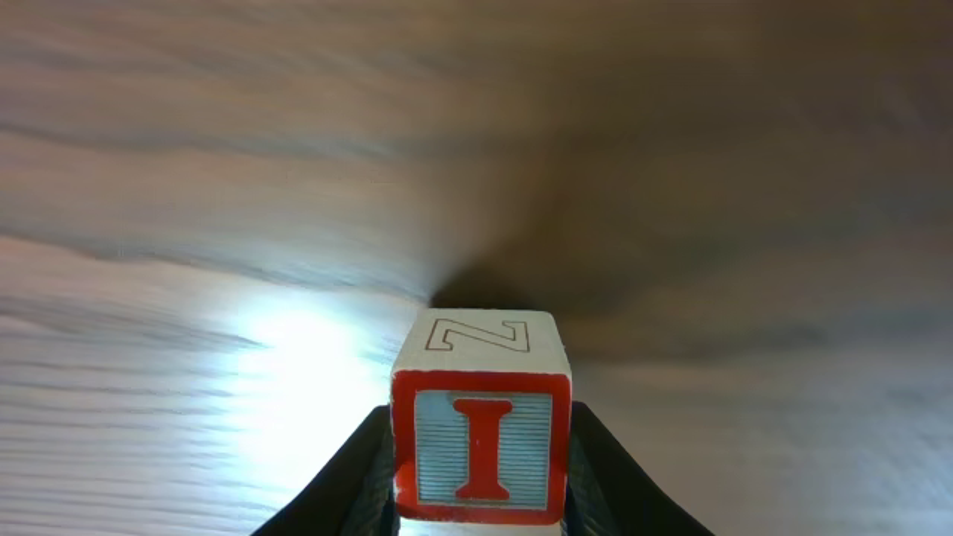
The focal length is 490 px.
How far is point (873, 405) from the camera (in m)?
0.112
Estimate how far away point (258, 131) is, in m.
0.107
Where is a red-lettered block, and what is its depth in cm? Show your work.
Location: (481, 380)
Edges: (392, 416), (569, 416)
Apparent size = 569 − 392 = 177 px
Actual size ≈ 3.0 cm
Distance = focal length × actual size / apparent size = 490 × 3.0 / 177 = 8.3 cm
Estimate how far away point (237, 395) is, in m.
0.121
